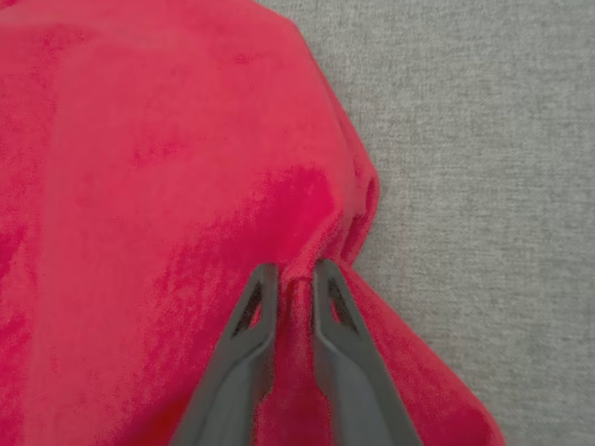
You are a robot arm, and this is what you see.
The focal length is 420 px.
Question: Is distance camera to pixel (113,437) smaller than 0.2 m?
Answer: Yes.

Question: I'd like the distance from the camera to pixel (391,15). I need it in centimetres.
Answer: 15 cm.

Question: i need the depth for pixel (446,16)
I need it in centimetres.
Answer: 15 cm.

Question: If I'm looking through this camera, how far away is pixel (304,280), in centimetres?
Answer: 10 cm.

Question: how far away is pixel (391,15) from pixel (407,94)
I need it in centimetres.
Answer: 4 cm.

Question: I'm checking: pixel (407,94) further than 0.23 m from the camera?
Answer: No.

